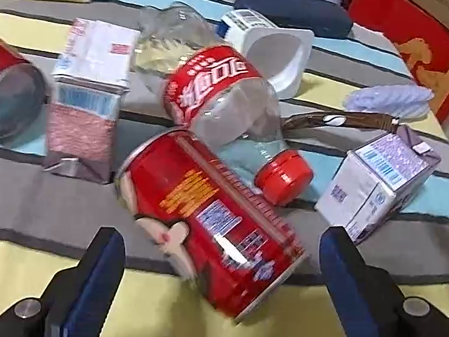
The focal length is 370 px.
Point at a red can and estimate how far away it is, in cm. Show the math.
Location: (210, 226)
Edges: (133, 152), (275, 289)
Span in the image = √((275 − 133)² + (289 − 152)²) = 197 px
True span ≈ 8.1 cm
Depth = focal length × true span / span in the image = 370 × 8.1 / 197 = 15.2 cm
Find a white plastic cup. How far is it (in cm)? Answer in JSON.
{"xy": [278, 55], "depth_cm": 27.1}
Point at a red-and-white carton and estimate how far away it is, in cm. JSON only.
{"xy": [87, 99], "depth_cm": 15.1}
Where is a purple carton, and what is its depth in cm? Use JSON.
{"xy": [377, 187], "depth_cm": 18.0}
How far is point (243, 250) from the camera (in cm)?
13.8
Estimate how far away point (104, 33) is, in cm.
17.1
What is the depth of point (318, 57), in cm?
36.0
